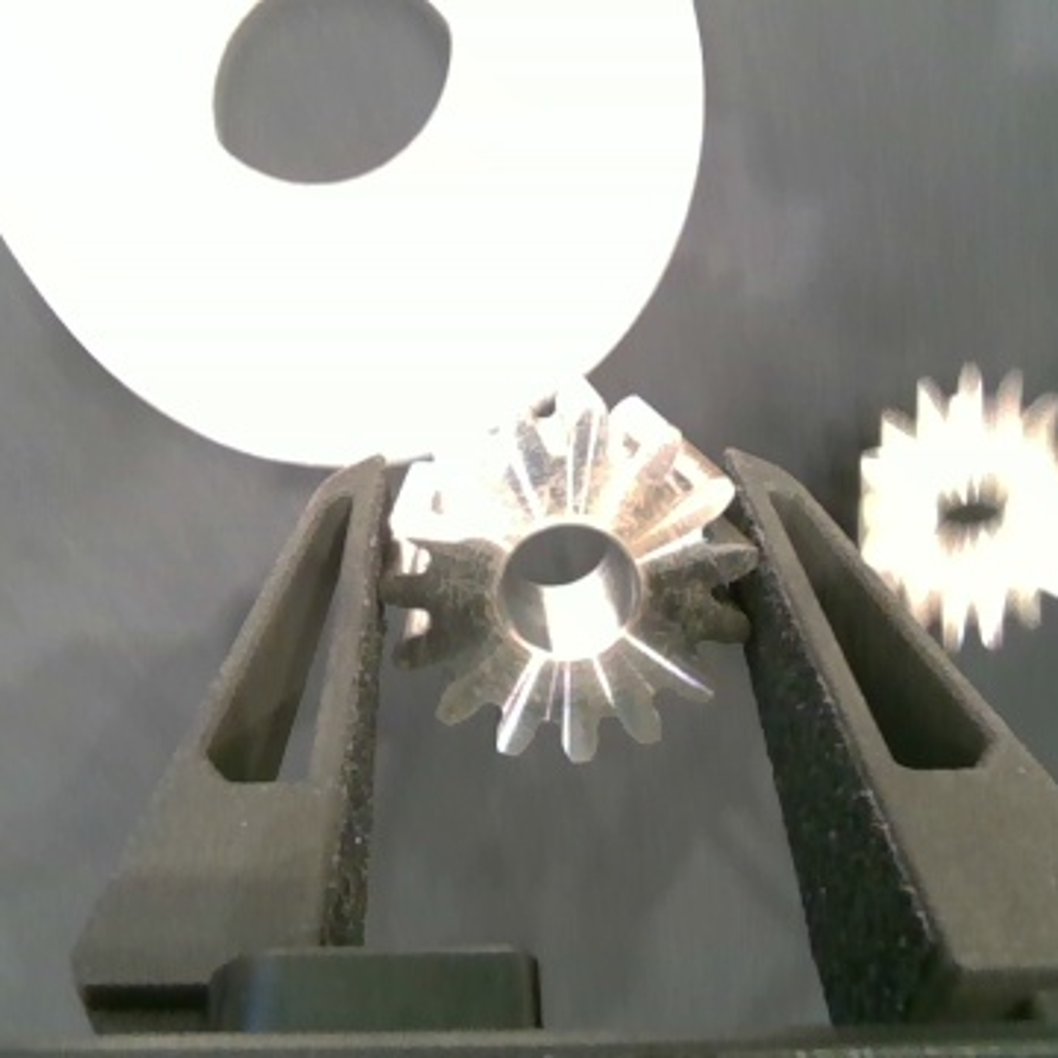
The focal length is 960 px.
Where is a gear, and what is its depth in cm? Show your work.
Location: (618, 606)
Endpoints: (411, 666), (729, 501)
Size in pixels = √((729 - 411)² + (666 - 501)²) = 358 px
True size ≈ 4.0 cm
Depth = focal length × true size / size in pixels = 960 × 4.0 / 358 = 10.7 cm
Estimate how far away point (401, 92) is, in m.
0.18
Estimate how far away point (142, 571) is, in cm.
19.8
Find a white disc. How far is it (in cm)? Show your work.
Location: (330, 318)
Endpoints: (1, 232), (680, 232)
Size in pixels = 680 - 1 = 679 px
True size ≈ 12.8 cm
Depth = focal length × true size / size in pixels = 960 × 12.8 / 679 = 18.1 cm
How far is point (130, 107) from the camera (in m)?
0.18
